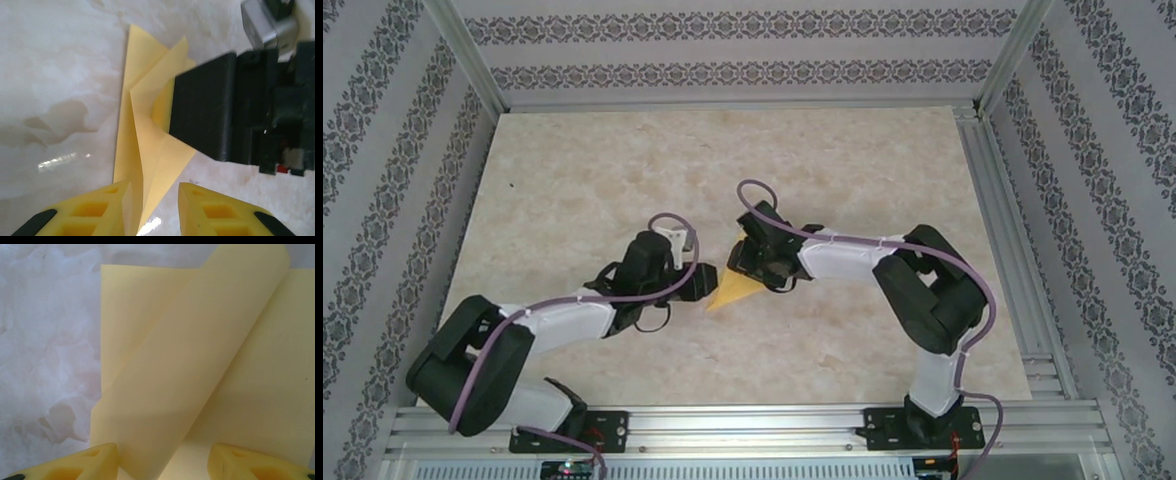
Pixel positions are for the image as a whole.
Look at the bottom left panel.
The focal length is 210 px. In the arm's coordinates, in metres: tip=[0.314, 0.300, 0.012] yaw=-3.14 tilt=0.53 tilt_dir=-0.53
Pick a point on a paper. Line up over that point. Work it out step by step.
Paper: pixel (171, 393)
Where the gripper would land: (167, 452)
Error right in the picture ≈ 0.003 m
Error up in the picture ≈ 0.029 m
Picture right, in the arm's axes = (cos(yaw), sin(yaw)) = (cos(-3.14), sin(-3.14)) = (-1.000, -0.002)
Picture up, in the arm's axes = (-sin(yaw), cos(yaw)) = (0.002, -1.000)
Move = error right × picture right + error up × picture up = 0.003 × (-1.000, -0.002) + 0.029 × (0.002, -1.000) = (-0.003, -0.029) m
New position = tip + move = (0.314, 0.300) + (-0.003, -0.029) = (0.311, 0.271) m
Distance to move = √((-0.003)² + (-0.029)²) = 0.029 m
Lined up before moving (within 0.02 m)? 0.029 ≥ 0.02, so no
